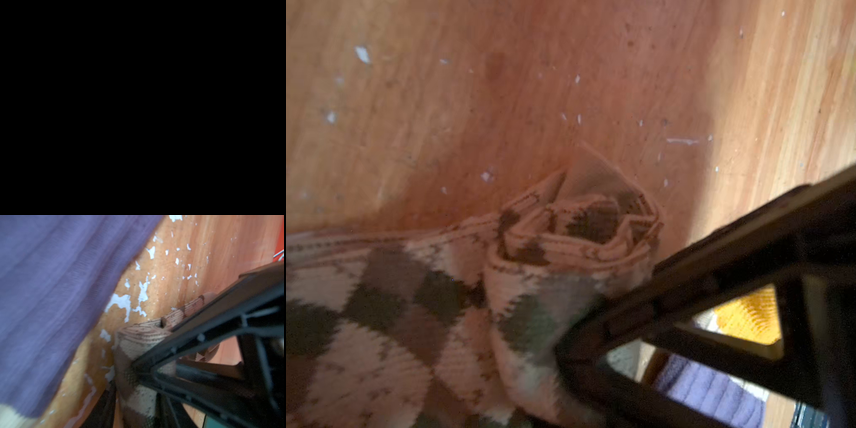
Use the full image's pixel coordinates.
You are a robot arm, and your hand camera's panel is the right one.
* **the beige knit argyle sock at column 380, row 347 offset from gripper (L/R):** Left by 54 millimetres
